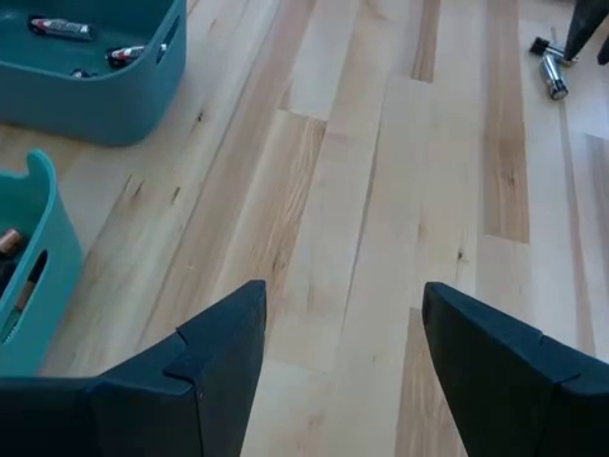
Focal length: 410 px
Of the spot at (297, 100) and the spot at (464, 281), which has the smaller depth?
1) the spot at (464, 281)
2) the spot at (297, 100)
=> 1
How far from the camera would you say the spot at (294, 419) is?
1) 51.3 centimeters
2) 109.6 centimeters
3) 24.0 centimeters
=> 3
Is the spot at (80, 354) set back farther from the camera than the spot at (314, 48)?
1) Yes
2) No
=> 2
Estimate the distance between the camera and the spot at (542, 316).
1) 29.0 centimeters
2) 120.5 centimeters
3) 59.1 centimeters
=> 1
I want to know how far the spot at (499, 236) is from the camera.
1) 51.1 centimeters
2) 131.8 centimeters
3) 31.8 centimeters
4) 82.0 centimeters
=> 3
